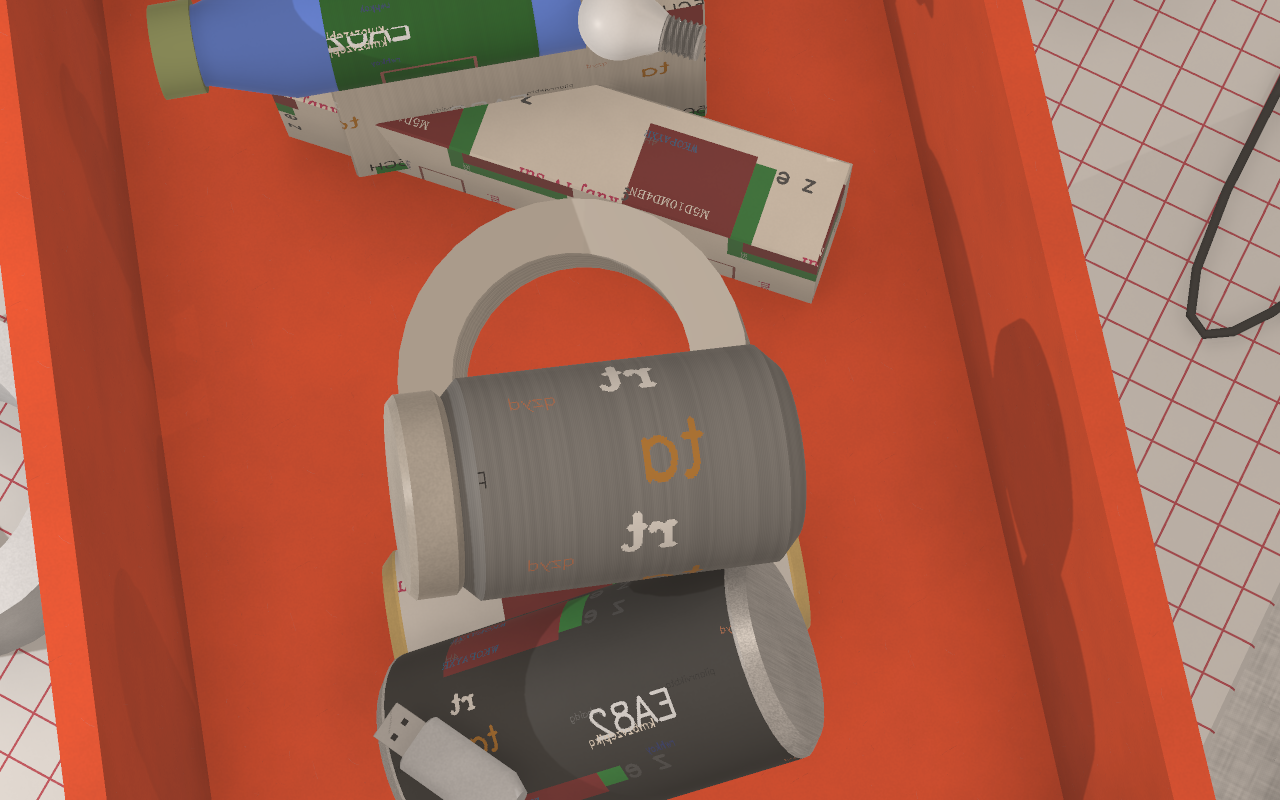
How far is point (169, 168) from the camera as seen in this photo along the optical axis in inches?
34.73

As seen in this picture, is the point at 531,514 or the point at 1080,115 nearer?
the point at 531,514

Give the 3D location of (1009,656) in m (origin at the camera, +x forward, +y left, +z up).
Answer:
(0.833, -0.124, -0.086)

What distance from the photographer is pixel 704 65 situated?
84.3cm

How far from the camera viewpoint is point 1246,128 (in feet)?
2.898

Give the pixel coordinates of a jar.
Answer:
(595, 473)

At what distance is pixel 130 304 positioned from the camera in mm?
840

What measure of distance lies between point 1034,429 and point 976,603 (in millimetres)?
102

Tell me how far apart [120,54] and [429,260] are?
13.8 centimetres

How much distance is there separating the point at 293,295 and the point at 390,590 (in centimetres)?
13.2

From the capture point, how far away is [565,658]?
2.365ft

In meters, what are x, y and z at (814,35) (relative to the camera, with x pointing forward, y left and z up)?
(0.892, -0.063, 0.131)

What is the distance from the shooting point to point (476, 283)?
783 millimetres

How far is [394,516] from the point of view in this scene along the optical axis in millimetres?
710

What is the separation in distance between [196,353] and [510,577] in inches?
9.08

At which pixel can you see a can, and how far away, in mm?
(625, 688), 711 mm

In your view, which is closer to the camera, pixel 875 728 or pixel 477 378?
pixel 477 378

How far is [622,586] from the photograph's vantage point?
2.411 ft

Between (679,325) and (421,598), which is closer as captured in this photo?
(421,598)
